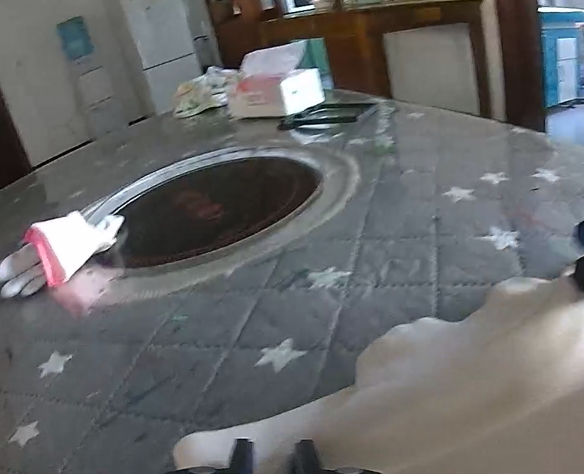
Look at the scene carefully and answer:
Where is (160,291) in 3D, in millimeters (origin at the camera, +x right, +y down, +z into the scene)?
(-92, 36, 317)

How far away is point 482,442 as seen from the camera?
146 mm

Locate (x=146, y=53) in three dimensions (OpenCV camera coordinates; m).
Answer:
(-1.195, -1.617, 3.654)

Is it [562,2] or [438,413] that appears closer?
[438,413]

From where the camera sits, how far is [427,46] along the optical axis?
236.4 cm

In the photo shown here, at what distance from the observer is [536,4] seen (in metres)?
1.894

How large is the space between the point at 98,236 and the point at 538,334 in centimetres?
36.2

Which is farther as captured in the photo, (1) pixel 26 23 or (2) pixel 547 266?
(1) pixel 26 23

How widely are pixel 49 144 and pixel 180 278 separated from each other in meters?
4.248

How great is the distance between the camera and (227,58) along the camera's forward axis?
4.214m

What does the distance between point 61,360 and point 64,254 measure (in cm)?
11.9

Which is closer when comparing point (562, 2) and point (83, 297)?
point (83, 297)

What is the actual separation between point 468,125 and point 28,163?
14.022 feet

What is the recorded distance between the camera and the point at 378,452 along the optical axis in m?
0.151

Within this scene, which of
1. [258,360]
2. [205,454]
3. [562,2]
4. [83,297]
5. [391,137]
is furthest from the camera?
[562,2]

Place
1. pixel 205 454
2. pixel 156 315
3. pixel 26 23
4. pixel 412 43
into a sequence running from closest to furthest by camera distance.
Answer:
pixel 205 454 < pixel 156 315 < pixel 412 43 < pixel 26 23

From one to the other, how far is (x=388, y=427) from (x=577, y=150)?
39.1 cm

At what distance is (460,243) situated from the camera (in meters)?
0.293

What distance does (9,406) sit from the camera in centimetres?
23.8

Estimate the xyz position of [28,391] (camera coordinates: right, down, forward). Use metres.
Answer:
(-0.166, 0.090, 0.248)

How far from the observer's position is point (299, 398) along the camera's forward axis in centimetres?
20.3

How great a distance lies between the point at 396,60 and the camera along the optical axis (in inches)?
102.67

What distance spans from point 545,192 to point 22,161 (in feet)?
14.535
